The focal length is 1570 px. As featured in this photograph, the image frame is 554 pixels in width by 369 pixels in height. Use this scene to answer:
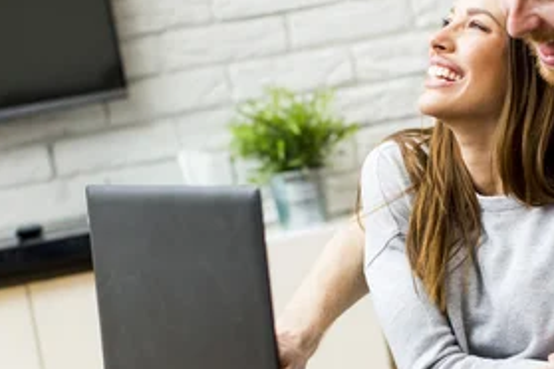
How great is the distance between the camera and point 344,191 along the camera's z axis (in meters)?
3.66

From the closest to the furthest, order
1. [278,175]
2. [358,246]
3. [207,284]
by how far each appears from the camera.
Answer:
[207,284]
[358,246]
[278,175]

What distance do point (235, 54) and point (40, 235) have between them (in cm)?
64

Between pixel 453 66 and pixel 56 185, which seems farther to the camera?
pixel 56 185

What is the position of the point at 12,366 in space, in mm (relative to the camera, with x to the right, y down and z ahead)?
(-552, 380, 3295)

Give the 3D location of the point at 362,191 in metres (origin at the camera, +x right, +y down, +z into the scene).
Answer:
(0.11, 0.01, 2.06)

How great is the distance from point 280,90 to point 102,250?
5.62ft

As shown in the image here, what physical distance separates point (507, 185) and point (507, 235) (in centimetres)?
6

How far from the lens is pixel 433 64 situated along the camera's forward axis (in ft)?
6.39

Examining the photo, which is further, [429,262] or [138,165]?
[138,165]

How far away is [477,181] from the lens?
76.5 inches

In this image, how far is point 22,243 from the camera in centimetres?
329

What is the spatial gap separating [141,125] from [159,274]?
6.25ft

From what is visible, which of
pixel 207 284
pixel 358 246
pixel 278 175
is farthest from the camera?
pixel 278 175

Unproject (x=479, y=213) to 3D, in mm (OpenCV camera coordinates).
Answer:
(249, 35, 1918)

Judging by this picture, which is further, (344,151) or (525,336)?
(344,151)

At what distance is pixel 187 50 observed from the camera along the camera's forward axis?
364cm

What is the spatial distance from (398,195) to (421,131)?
12 centimetres

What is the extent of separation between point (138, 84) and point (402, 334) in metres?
1.87

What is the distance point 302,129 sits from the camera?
11.2ft

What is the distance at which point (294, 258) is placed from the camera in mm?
3310

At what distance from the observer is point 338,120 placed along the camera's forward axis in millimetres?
3638

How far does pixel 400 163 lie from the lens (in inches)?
79.7
